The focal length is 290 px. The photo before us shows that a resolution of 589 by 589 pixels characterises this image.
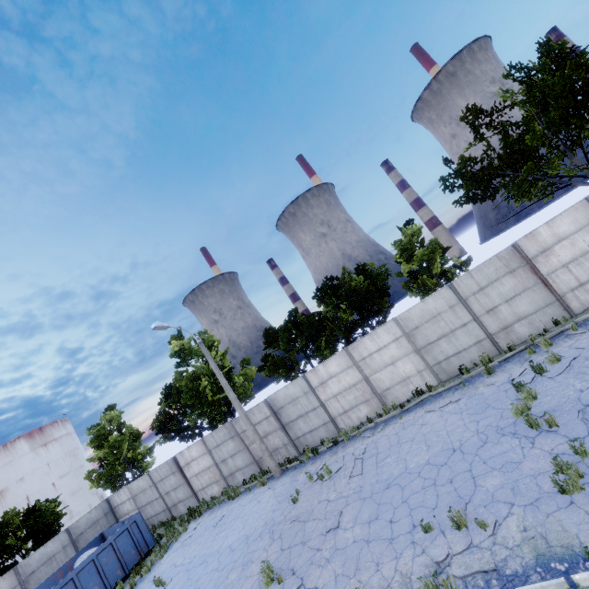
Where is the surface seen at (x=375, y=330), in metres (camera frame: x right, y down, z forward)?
(4.07, 1.82, 14.73)

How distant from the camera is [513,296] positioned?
492 inches

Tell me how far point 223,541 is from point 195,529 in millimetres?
4755

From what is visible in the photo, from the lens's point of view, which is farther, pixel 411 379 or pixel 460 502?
pixel 411 379

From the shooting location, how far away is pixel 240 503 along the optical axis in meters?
15.7

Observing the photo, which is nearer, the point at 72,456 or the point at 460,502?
the point at 460,502

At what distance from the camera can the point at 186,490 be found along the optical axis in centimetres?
1997

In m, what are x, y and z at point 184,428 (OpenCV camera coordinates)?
(-9.38, 11.42, 25.11)

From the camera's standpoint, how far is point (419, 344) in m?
14.0

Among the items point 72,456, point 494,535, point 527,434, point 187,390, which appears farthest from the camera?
point 72,456

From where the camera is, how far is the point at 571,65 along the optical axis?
13.4 metres

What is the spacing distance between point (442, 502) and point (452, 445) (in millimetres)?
2241

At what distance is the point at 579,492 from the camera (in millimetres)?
5531

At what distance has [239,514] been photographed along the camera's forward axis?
47.3 feet

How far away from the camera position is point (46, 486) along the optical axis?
4312 cm

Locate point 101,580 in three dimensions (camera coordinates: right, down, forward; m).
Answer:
(-9.79, 14.52, 14.96)

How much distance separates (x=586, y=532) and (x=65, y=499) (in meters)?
60.9

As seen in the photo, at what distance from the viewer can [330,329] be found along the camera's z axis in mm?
19281

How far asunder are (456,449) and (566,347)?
5551 millimetres

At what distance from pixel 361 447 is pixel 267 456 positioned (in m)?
5.71

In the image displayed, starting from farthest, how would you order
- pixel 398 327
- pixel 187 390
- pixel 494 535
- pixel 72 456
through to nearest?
pixel 72 456, pixel 187 390, pixel 398 327, pixel 494 535

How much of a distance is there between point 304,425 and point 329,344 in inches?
214

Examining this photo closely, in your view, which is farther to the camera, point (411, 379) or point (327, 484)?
point (411, 379)
